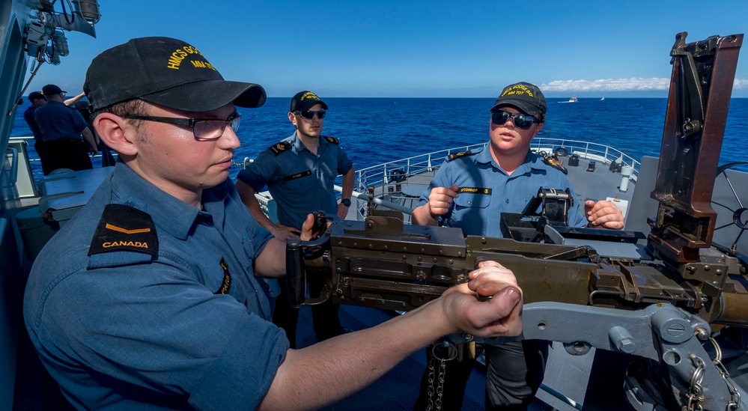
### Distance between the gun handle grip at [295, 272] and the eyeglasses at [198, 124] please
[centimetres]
24.7 centimetres

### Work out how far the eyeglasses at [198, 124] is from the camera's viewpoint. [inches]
22.6 inches

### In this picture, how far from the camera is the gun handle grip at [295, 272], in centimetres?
66.4 centimetres

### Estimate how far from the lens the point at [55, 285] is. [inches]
17.7 inches

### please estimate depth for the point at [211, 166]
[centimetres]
60.1 centimetres

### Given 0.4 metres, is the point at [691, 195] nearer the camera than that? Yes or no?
No

